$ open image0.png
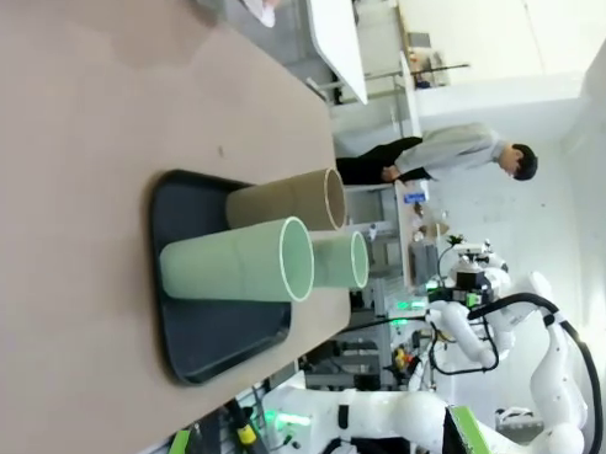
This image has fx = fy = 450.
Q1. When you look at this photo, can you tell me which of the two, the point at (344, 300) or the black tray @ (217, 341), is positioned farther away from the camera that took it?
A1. point at (344, 300)

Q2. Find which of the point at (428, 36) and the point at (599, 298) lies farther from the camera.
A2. point at (428, 36)

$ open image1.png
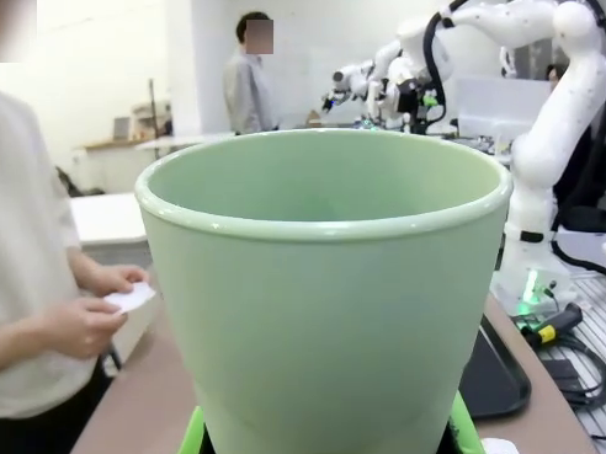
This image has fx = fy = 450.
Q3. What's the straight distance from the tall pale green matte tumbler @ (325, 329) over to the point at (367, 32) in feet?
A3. 17.6

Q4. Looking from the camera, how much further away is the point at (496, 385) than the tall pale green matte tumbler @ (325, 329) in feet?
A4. 1.5

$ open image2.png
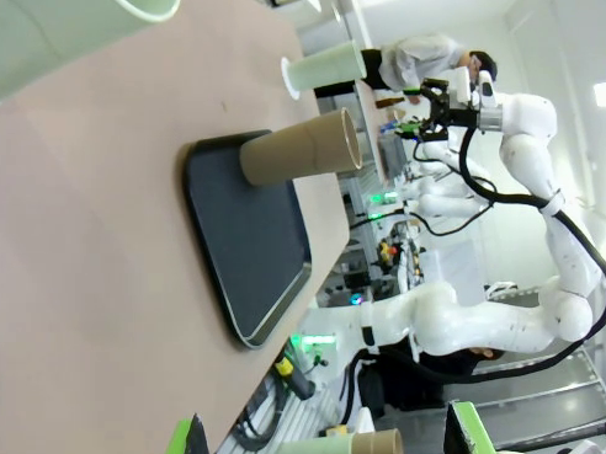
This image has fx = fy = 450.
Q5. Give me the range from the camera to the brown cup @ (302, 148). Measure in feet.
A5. 1.9

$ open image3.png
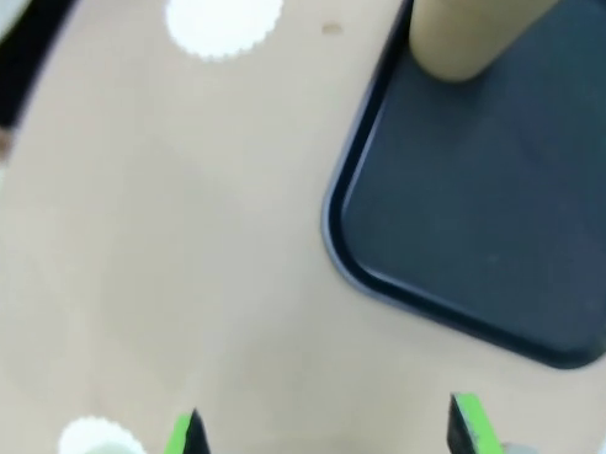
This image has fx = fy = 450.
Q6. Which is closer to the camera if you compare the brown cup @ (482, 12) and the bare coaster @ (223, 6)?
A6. brown cup

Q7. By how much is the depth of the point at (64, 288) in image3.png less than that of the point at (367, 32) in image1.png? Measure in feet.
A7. 14.8

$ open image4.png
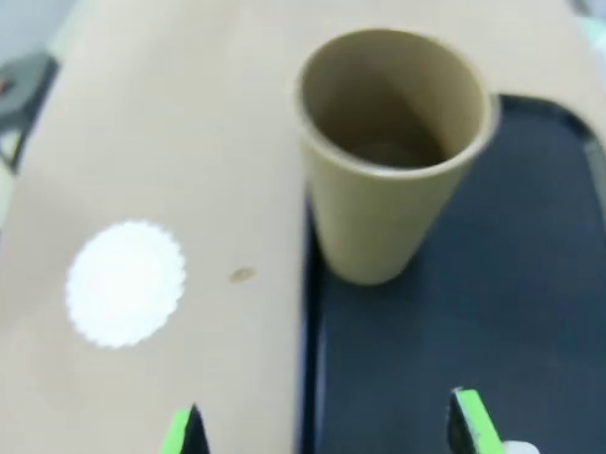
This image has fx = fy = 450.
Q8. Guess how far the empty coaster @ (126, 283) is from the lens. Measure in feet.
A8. 1.1

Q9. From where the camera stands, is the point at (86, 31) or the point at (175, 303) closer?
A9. point at (175, 303)

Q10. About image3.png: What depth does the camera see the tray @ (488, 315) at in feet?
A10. 1.0

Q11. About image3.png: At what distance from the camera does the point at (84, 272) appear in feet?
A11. 1.1

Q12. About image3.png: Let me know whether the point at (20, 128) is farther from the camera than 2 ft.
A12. no

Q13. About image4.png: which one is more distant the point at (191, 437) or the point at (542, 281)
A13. point at (542, 281)

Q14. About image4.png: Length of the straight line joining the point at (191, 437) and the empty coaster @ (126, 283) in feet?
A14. 0.8

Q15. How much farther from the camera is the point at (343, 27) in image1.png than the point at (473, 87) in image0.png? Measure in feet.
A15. 3.2

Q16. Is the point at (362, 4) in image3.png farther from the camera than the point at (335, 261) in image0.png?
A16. no

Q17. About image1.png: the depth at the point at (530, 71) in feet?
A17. 14.7

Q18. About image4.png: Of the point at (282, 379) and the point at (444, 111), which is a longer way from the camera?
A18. point at (282, 379)

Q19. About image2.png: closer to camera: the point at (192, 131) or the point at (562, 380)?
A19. point at (192, 131)

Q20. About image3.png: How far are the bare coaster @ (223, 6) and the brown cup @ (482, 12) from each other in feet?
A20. 0.7

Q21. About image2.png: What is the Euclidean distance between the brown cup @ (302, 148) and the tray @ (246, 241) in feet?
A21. 0.5

